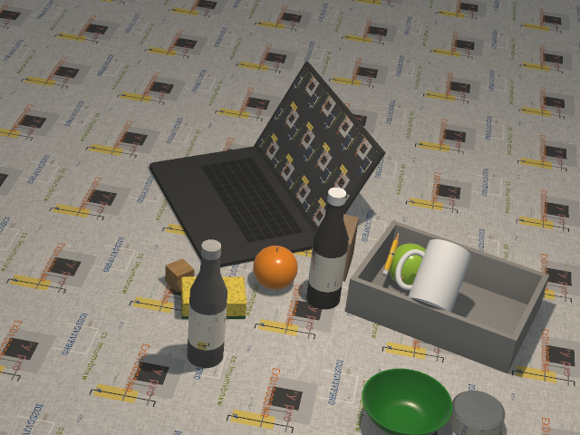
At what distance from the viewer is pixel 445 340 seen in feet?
6.420

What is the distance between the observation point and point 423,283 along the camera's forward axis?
76.71 inches

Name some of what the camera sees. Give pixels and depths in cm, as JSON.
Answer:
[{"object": "bottle", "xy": [329, 255], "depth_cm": 195.4}, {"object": "can", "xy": [477, 414], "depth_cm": 180.2}]

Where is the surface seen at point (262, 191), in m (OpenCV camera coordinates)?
(-0.055, -0.051, 2.277)

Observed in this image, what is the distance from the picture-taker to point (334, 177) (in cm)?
217.6

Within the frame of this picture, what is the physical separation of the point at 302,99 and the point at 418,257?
0.459 meters

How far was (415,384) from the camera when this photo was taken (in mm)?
1855

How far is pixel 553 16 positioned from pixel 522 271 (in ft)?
4.027

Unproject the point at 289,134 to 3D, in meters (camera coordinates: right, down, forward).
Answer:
(-0.001, -0.167, 2.320)

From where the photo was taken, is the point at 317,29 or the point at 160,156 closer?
the point at 160,156

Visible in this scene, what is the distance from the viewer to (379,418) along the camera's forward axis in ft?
5.964

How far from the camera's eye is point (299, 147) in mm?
2284

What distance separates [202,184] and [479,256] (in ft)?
1.876

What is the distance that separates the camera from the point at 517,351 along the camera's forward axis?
195.6 centimetres

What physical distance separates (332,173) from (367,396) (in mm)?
520

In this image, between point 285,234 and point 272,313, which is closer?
point 272,313

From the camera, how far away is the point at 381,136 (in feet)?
8.219

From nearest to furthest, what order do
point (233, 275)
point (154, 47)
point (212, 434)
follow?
point (212, 434) → point (233, 275) → point (154, 47)
